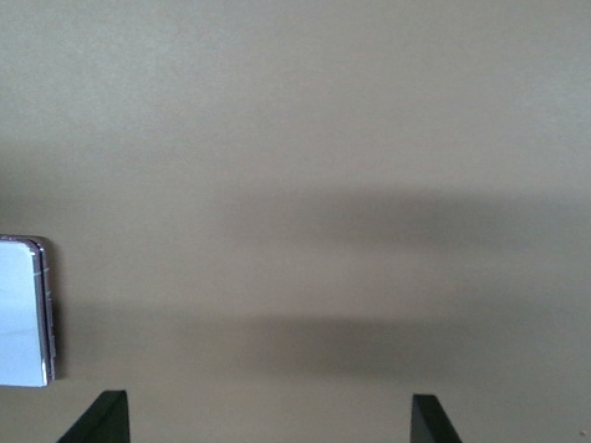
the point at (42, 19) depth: 25 centimetres
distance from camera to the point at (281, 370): 29 centimetres
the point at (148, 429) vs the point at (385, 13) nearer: the point at (385, 13)
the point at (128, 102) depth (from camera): 26 centimetres
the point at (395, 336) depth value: 28 centimetres
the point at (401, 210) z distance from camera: 27 centimetres
